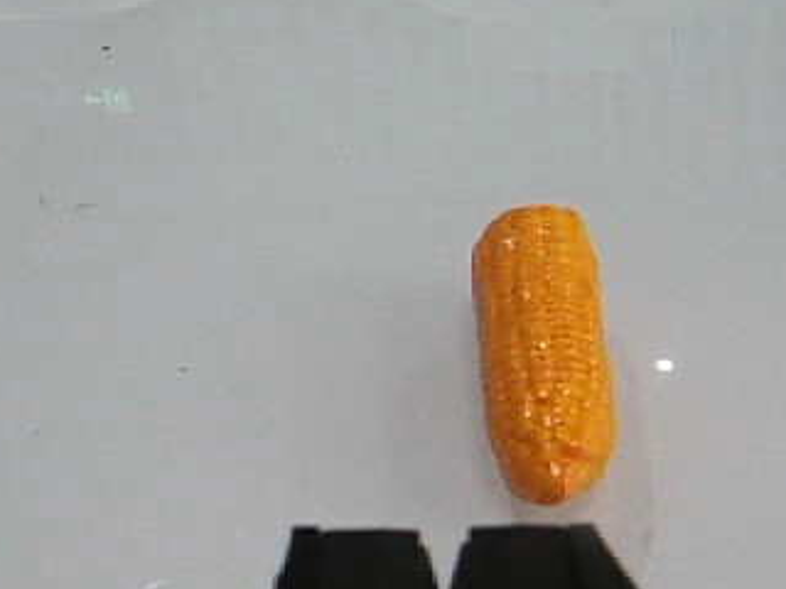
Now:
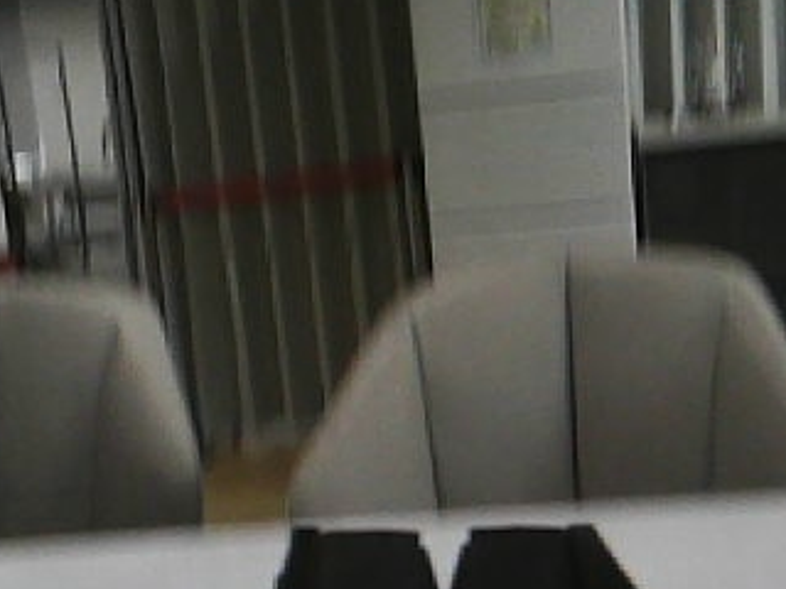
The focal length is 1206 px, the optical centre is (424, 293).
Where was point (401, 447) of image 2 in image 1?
out of view
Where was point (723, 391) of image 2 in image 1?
out of view
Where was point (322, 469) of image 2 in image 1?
out of view
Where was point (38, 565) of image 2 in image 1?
out of view
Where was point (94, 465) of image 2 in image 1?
out of view
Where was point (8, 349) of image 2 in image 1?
out of view
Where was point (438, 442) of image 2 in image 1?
out of view
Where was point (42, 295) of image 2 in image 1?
out of view
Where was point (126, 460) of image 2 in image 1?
out of view
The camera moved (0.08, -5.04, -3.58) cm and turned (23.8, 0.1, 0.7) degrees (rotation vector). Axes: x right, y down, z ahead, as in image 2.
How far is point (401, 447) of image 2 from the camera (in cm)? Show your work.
Same point in image 1: out of view, so can't triangulate
Depth by eye ≈ 106.1 cm
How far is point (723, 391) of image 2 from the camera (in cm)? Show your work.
Same point in image 1: out of view, so can't triangulate
Depth by eye ≈ 103.9 cm
